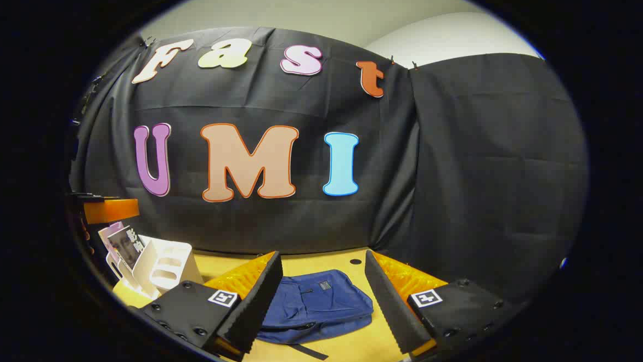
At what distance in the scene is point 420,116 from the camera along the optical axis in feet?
2.671

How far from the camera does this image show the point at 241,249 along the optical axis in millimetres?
606

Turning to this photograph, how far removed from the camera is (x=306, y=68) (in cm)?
61.5

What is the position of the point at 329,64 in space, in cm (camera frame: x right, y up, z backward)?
(3.1, 62.3, -65.7)

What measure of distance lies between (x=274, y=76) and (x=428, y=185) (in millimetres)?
931

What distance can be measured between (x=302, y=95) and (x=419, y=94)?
0.702 m

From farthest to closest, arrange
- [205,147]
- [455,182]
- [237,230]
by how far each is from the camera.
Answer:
[455,182]
[237,230]
[205,147]

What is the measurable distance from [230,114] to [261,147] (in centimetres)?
18.7

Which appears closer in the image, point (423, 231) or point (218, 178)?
point (218, 178)

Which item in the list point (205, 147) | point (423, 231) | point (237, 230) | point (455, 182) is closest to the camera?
point (205, 147)

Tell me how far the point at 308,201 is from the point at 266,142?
290 mm

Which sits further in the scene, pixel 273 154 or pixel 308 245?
pixel 308 245

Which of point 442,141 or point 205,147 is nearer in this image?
point 205,147

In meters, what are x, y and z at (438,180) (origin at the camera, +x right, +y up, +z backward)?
(0.589, 0.001, -0.751)

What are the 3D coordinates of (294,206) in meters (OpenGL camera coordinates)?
(-0.102, -0.108, -0.645)

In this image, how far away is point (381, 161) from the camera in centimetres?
78.4

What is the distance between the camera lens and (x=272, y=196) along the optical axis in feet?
1.990

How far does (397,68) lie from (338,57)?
16.43 inches

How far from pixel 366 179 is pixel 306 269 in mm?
501

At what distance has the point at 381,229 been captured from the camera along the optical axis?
812 millimetres

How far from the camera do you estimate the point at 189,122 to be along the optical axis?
0.458 m

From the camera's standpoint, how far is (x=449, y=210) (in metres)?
0.691

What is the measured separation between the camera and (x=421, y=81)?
2.525 ft
